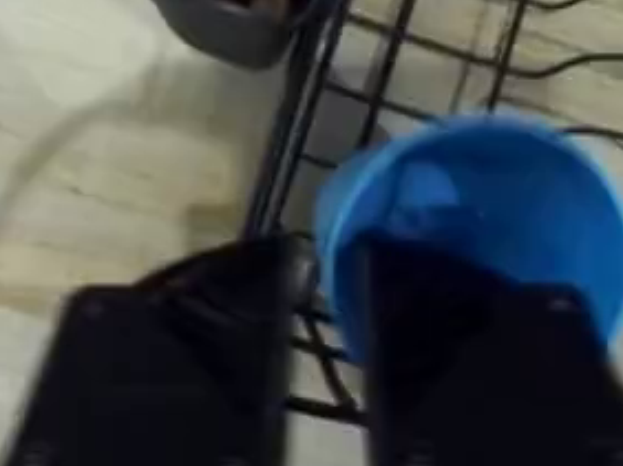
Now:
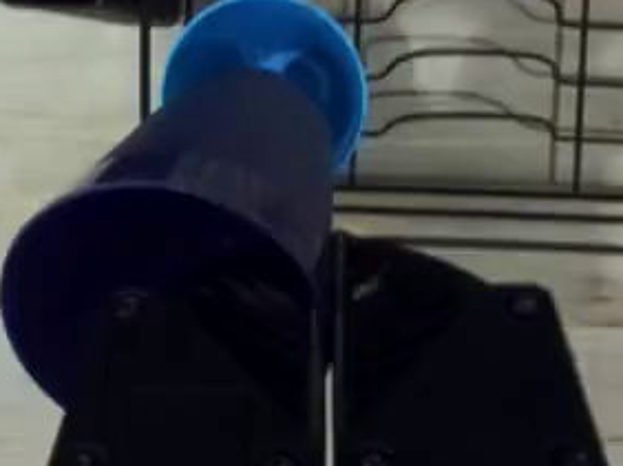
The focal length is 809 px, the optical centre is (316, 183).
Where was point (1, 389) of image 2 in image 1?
out of view
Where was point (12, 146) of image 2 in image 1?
out of view
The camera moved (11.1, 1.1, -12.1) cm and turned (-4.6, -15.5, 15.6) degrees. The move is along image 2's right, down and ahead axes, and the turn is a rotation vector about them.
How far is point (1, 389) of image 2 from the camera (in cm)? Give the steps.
Match in image 1: out of view, so can't triangulate
Estimated depth: about 43.7 cm
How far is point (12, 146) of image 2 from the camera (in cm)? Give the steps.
Match in image 1: out of view, so can't triangulate
Estimated depth: about 42.6 cm
